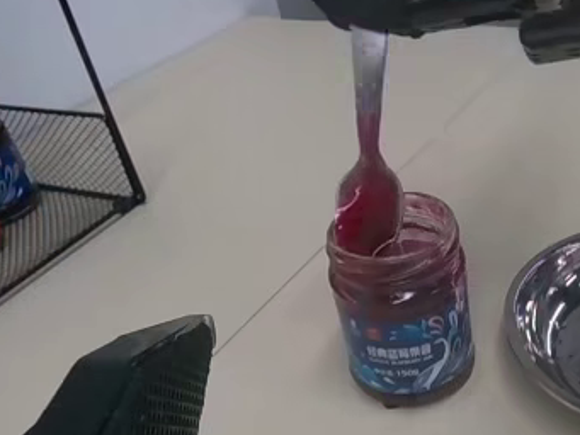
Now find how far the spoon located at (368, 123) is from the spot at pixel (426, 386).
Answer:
Approximately 10.8 centimetres.
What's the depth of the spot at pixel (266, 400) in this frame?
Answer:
Approximately 30.6 centimetres.
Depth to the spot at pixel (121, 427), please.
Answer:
Approximately 7.0 centimetres.
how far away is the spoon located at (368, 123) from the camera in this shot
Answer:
Approximately 25.4 centimetres.
